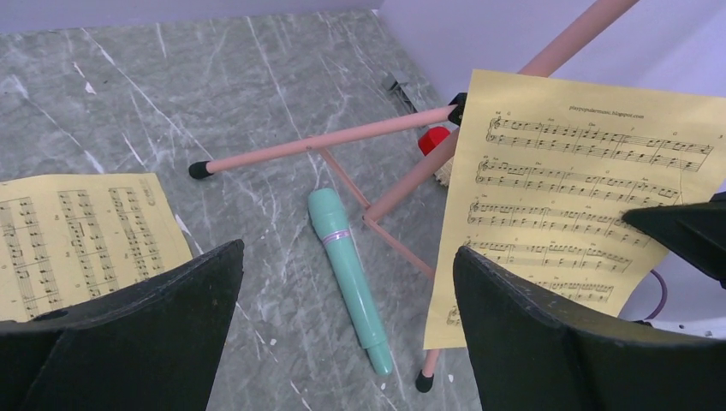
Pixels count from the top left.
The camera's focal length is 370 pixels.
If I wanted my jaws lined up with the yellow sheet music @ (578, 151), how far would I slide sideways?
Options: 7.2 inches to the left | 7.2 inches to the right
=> 7.2 inches to the right
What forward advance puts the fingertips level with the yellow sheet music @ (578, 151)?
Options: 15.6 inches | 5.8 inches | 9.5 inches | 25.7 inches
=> 5.8 inches
